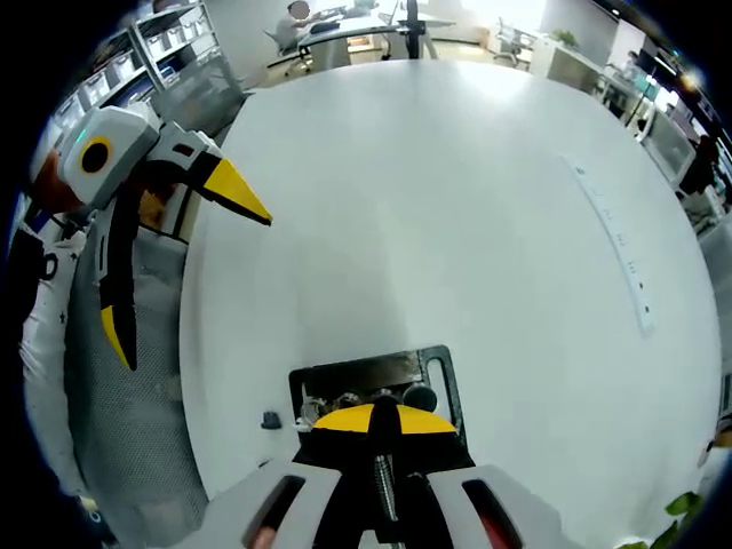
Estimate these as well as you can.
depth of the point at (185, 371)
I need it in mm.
~204 mm
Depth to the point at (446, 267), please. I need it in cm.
~21.9 cm
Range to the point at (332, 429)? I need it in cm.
~8.0 cm
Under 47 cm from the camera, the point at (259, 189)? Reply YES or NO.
YES
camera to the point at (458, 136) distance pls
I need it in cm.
~28.1 cm
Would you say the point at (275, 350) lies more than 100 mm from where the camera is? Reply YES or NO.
YES
